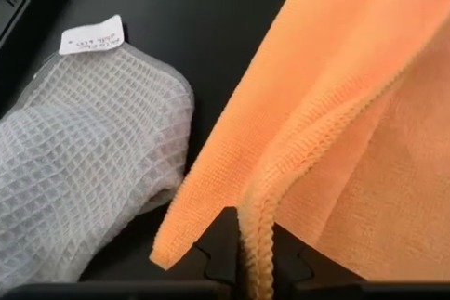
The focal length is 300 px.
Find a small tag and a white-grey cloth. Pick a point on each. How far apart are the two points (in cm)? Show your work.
Small tag: at (98, 37), depth ≈ 23.5 cm
White-grey cloth: at (77, 163), depth ≈ 18.7 cm
Offset across the image ≈ 10.1 cm
Depth offset = 23.5 − 18.7 = 4.8 cm
Total distance = √(offset across the image² + depth offset²) = √(10.1² + 4.8²) = 11.2 cm
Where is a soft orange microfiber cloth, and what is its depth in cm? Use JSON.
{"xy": [354, 153], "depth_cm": 12.7}
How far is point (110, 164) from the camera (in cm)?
17.5
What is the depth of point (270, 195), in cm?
8.4
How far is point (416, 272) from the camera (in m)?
0.11
